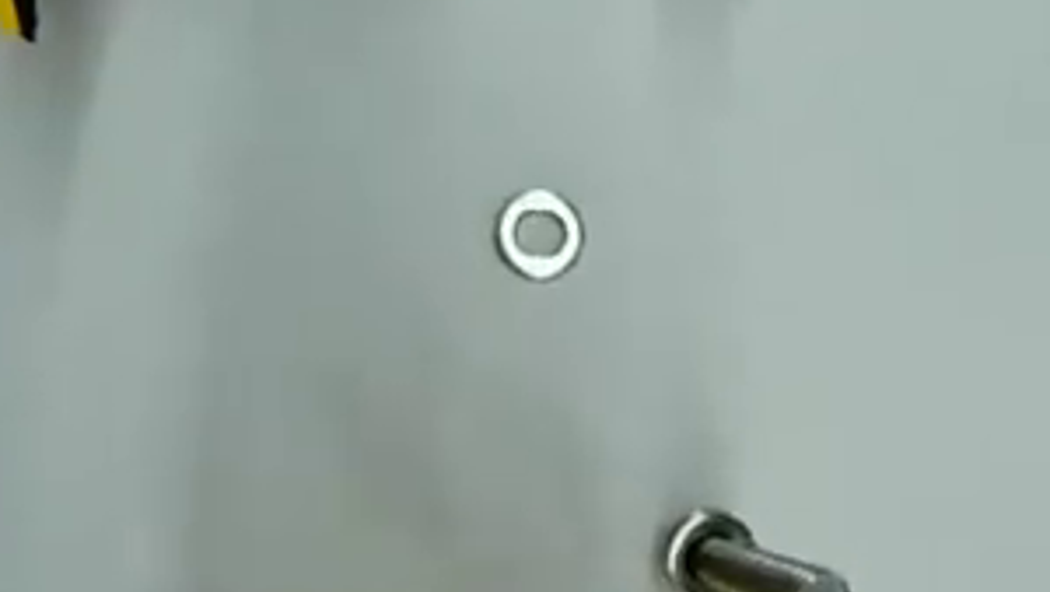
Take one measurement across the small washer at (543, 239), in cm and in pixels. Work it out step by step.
Actual size ≈ 1.9 cm
Endpoints: (507, 203), (569, 265)
Size in pixels = √((569 - 507)² + (265 - 203)²) = 88 px
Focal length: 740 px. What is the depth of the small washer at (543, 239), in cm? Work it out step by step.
Distance from the camera = focal length · actual size / size in pixels = 740 · 1.9 / 88 = 16.0 cm
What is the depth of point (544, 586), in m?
0.146
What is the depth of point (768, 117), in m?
0.168
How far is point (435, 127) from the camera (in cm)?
16.4
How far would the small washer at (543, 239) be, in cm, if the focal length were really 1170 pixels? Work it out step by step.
Distance from the camera = focal length · actual size / size in pixels = 1170 · 1.9 / 88 = 25.3 cm
